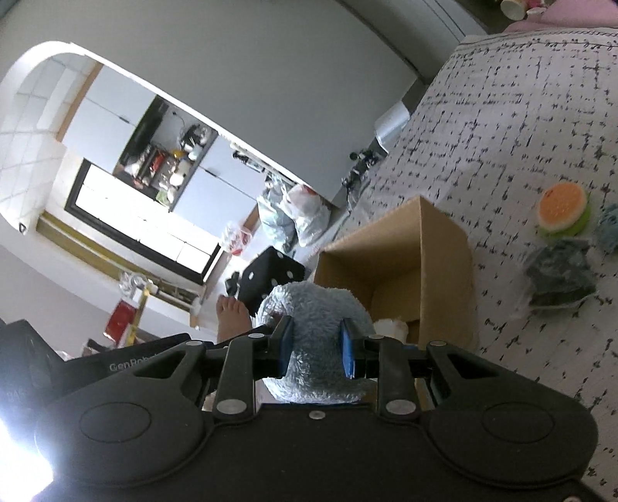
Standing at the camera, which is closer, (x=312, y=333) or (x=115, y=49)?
(x=312, y=333)

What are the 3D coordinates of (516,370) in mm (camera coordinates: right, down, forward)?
(157, 90, 174)

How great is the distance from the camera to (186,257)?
2900 mm

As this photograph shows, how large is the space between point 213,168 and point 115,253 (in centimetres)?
150.3

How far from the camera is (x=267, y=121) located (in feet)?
3.910

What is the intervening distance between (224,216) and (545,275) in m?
2.517

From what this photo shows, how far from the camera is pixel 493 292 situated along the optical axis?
23.2cm

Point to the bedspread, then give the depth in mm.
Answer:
[502, 115], 292 mm

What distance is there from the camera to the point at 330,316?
133mm

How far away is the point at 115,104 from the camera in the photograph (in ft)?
5.889

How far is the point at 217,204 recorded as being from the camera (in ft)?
7.844

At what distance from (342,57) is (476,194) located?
1.248 meters

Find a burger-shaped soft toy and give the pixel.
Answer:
[564,208]

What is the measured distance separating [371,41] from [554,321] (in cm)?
153.3

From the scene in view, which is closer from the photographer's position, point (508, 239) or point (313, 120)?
point (508, 239)

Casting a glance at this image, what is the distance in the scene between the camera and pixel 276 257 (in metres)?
1.341

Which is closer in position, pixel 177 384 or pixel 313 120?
pixel 177 384

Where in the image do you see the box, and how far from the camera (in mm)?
(406, 250), 299 mm

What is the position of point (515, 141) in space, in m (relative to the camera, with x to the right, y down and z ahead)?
(0.239, -0.137, 0.268)

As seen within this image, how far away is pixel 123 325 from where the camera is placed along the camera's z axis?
629mm
